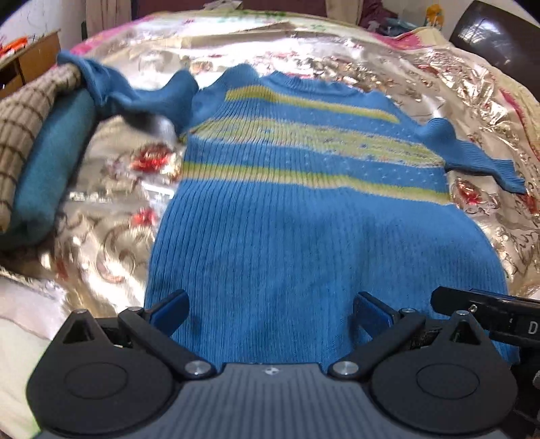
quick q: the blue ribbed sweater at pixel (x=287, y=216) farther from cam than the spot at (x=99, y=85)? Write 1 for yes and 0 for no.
0
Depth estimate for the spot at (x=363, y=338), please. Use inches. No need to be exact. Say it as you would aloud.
six inches
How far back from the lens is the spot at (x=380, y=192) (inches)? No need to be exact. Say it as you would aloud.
nine inches
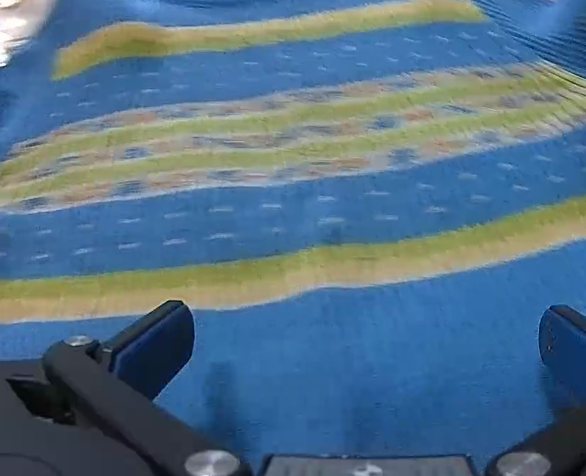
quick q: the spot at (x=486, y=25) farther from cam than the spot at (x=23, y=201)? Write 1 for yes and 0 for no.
1
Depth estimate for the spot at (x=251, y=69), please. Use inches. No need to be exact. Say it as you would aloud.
eleven inches
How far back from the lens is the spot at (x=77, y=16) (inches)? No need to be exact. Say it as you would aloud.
eleven inches
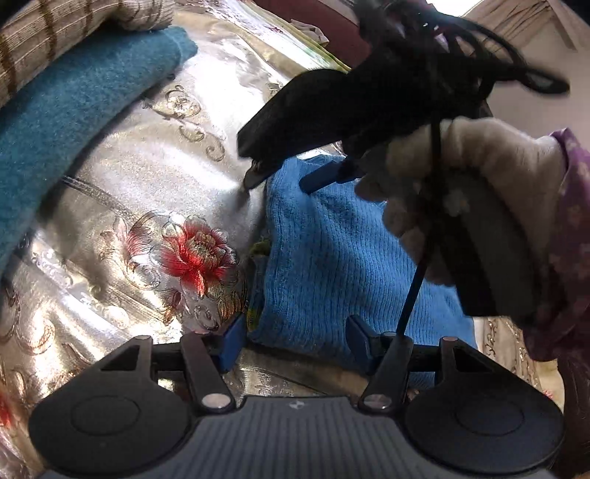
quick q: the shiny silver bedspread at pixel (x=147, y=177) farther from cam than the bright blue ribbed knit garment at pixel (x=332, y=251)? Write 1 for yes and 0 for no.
0
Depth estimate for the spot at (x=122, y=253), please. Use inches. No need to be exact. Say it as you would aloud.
five inches
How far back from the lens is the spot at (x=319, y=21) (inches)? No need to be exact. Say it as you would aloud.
fifty-five inches
